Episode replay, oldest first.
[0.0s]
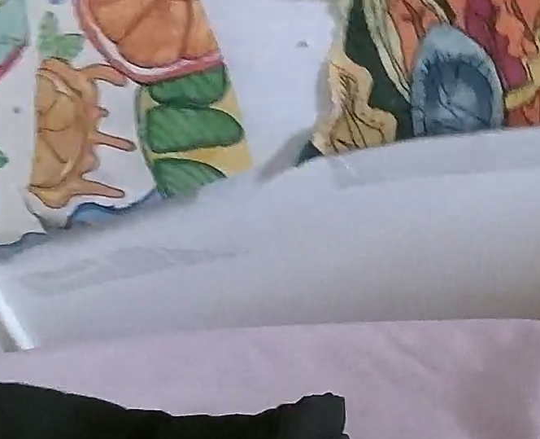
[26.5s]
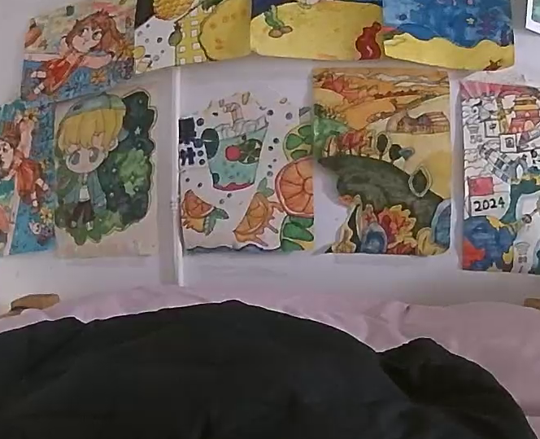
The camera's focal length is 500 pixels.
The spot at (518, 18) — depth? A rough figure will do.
0.84 metres
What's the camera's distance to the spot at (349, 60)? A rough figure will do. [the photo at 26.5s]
0.91 metres
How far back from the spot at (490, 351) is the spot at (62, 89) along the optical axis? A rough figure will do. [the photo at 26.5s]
0.43 metres
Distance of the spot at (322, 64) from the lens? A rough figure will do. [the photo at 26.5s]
0.92 metres
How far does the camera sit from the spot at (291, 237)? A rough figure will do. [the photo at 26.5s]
0.95 metres
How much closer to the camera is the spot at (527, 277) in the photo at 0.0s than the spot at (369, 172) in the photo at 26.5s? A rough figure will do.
0.65 metres
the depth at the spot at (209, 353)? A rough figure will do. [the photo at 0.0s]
0.26 metres
